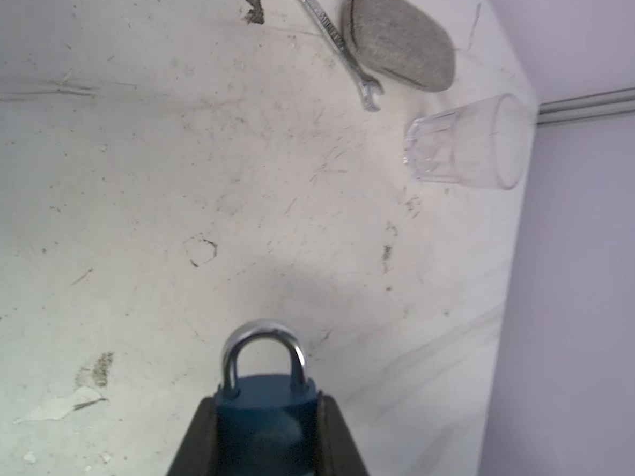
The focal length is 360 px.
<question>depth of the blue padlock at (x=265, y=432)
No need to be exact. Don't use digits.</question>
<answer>Eight centimetres.</answer>
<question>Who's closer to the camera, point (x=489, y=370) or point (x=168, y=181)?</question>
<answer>Point (x=168, y=181).</answer>
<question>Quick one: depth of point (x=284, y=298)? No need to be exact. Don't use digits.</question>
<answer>Twenty-nine centimetres.</answer>
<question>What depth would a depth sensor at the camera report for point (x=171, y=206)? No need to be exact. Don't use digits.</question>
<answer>Twenty-two centimetres.</answer>
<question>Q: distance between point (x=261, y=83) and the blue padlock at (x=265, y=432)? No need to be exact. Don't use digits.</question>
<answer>Twenty-three centimetres.</answer>
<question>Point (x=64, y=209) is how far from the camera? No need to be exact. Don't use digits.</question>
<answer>Seventeen centimetres.</answer>
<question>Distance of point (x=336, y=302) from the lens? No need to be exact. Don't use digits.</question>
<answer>Thirty-four centimetres.</answer>
